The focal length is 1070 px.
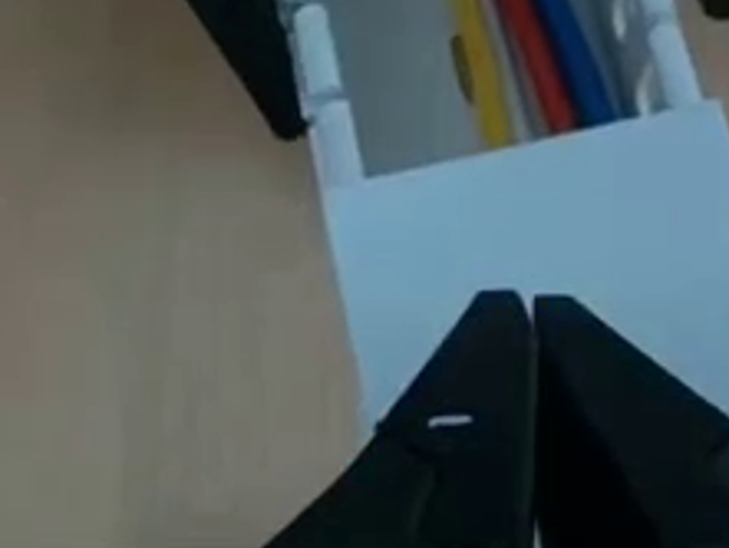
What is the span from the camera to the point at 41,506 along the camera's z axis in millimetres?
183

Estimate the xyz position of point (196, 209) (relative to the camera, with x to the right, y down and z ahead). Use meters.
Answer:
(-0.030, -0.012, 0.193)

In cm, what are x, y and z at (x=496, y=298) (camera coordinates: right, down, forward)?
(1.3, 0.2, 10.2)

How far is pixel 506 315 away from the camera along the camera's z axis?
98mm

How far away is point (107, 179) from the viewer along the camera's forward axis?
0.20 metres

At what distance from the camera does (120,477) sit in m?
0.18

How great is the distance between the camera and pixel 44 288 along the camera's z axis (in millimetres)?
192

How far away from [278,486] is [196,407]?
20mm

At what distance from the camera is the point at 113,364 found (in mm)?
188

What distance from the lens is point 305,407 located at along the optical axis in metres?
0.18

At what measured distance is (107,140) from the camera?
197 mm

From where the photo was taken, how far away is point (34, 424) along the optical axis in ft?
0.61

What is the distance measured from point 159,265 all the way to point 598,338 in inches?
4.50

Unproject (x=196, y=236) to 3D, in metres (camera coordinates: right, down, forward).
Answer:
(-0.029, -0.007, 0.191)

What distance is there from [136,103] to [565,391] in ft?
0.44
